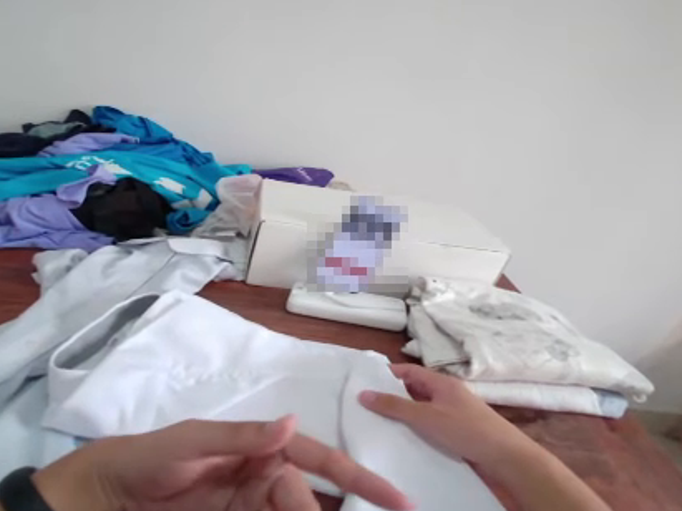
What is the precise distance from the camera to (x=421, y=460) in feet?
1.283

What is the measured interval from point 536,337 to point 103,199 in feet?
1.864

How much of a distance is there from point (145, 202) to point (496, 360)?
54.3cm

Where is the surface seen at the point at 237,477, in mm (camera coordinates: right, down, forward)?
(-56, 158, 280)

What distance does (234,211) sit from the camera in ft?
2.559

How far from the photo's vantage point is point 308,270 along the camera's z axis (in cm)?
64.7

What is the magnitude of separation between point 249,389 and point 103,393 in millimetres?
115

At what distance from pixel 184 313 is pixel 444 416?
0.875 ft

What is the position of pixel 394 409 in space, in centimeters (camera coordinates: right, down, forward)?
(4.2, 16.0, 41.1)

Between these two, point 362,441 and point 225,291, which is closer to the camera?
point 362,441

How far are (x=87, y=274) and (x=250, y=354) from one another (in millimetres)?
243

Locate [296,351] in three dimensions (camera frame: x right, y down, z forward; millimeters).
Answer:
(-45, 123, 505)

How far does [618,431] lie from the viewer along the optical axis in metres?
0.546

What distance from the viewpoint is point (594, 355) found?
54.1cm

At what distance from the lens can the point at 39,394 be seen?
0.404 metres

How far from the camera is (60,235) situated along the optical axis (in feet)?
2.225

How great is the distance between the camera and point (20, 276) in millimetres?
609

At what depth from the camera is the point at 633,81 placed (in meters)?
1.060

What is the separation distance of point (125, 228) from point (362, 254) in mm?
342
